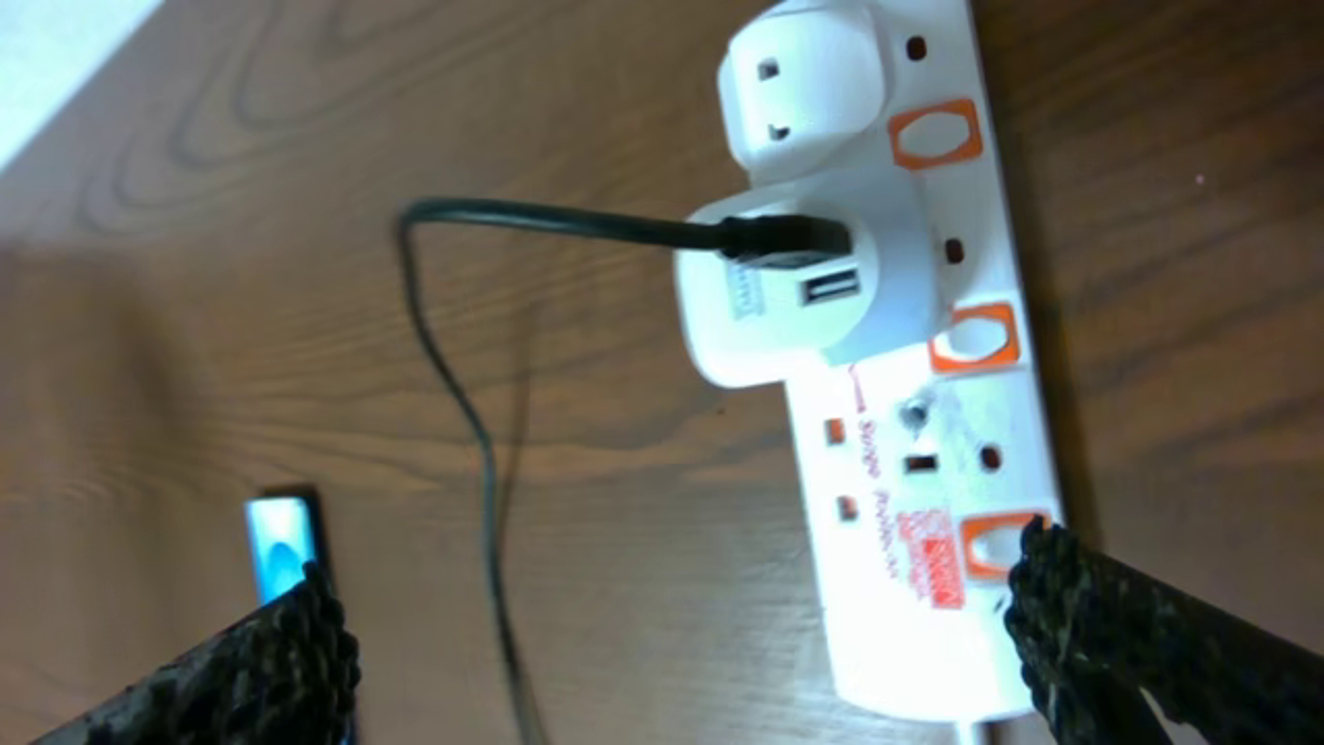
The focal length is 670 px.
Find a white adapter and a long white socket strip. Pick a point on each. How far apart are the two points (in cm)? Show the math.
White adapter: pixel (778, 321), depth: about 16.6 cm
Long white socket strip: pixel (917, 423), depth: about 18.0 cm
Difference across the image: about 4.8 cm
Depth difference = 18.0 - 16.6 = 1.4 cm
Distance = sqrt(difference across the image^2 + depth difference^2) = sqrt(4.8^2 + 1.4^2) = 5.0 cm
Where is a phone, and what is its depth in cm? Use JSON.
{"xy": [286, 539], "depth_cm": 40.3}
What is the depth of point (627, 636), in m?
0.272
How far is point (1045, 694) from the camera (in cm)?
8.8
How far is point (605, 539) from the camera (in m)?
0.276
